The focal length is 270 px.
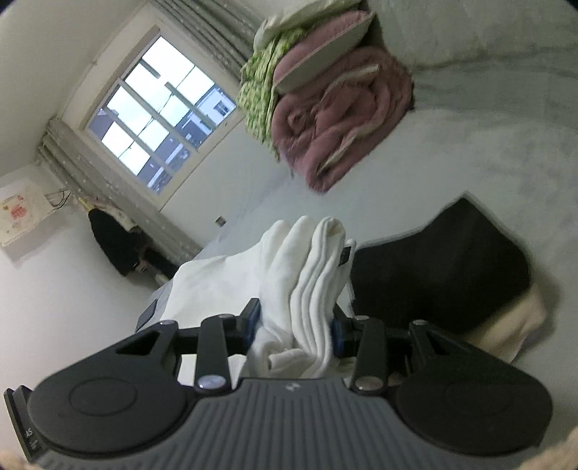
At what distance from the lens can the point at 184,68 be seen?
6.567 ft

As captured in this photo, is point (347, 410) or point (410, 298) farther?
point (410, 298)

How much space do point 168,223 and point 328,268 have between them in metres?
2.64

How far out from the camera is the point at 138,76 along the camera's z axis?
1959 millimetres

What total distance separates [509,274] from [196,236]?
8.897ft

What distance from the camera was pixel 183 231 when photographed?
8.458 feet

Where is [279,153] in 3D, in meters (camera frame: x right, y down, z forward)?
(-0.040, -0.283, 0.849)

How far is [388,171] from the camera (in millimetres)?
575

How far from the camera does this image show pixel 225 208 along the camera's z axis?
2.52 metres

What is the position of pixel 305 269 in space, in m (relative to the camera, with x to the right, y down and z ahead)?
(0.007, 0.015, 0.137)

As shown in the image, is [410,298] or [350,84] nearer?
[410,298]

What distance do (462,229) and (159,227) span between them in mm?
2592

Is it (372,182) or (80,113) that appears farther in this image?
(80,113)

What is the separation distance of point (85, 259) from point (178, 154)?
137.1cm

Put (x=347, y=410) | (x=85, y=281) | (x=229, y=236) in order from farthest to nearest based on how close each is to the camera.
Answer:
(x=85, y=281) > (x=229, y=236) > (x=347, y=410)

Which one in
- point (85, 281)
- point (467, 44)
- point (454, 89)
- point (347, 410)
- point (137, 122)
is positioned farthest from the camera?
point (137, 122)

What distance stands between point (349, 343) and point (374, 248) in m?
0.17

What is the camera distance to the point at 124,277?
2.28 m

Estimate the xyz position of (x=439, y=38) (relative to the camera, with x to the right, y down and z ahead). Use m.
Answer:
(0.326, -0.444, 0.399)

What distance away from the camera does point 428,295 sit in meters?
0.19

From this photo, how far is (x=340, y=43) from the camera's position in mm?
602

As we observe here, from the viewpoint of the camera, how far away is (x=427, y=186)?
431mm

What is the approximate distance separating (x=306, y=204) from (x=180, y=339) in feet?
2.46
